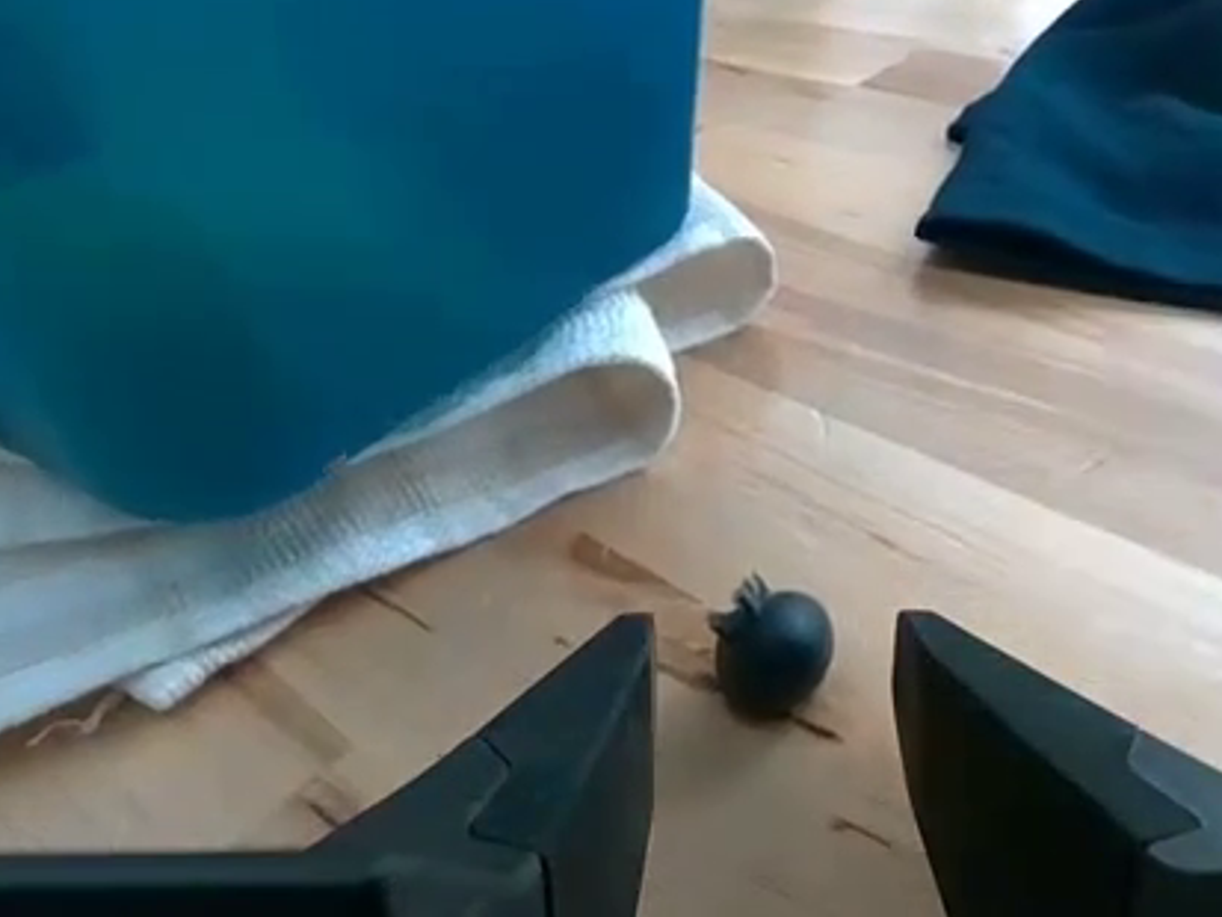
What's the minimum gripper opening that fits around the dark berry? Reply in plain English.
The breadth of the dark berry is about 1.4 cm.
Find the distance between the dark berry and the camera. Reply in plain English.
The picture puts the dark berry at a depth of 11.5 cm.
